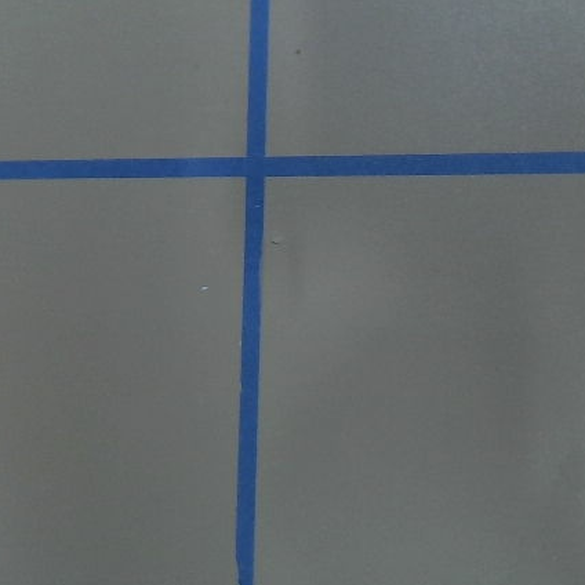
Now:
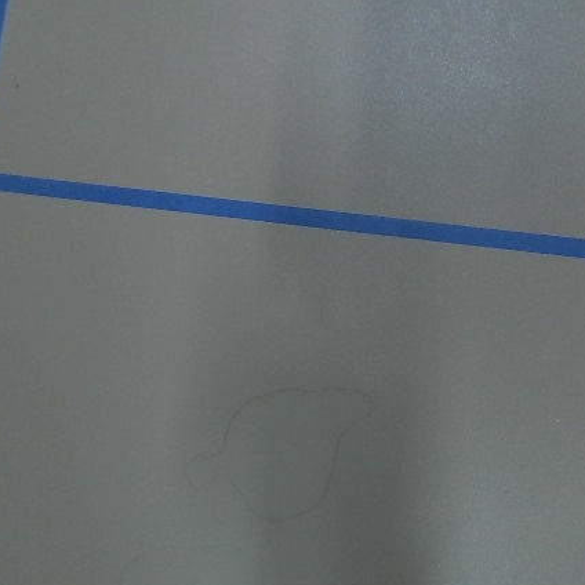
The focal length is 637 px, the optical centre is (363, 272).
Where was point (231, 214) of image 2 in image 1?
[575, 169]
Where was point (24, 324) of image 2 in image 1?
[344, 324]
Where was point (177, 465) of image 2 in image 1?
[547, 464]
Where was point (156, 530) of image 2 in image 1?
[532, 538]
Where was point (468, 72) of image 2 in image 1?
out of view
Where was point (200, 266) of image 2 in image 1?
[545, 235]
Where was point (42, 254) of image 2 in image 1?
[353, 242]
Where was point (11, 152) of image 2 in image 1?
[300, 130]
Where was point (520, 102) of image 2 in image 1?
out of view
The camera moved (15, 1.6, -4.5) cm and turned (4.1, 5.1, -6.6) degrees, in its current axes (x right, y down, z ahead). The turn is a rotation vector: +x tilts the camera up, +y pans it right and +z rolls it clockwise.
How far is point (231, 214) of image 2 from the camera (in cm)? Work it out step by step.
In image 1: (575, 169)
Lens distortion: small
Without the rotation = (575, 169) rotated by (-4.1, -5.1, 6.6) degrees = (520, 238)
Parallax in x = 520 - 231 = 289 px
Pixels from centre = 520 - 363 = 157 px
Depth = (focal length * move right - pixels from centre * move ahead) / parallax = (637 * 15 - 157 * (-4.5)) / 289 = (9555 - (-706.5)) / 289 = 10261.5 / 289 = 35.5 cm
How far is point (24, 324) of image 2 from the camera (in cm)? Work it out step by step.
In image 1: (344, 324)
Lens distortion: small
Without the rotation = (344, 324) rotated by (-4.1, -5.1, 6.6) degrees = (278, 365)
Parallax in x = 278 - 24 = 254 px
Pixels from centre = 278 - 363 = -85 px
Depth = (focal length * move right - pixels from centre * move ahead) / parallax = (637 * 15 - (-85) * (-4.5)) / 254 = (9555 - 382.5) / 254 = 9172.5 / 254 = 36.1 cm
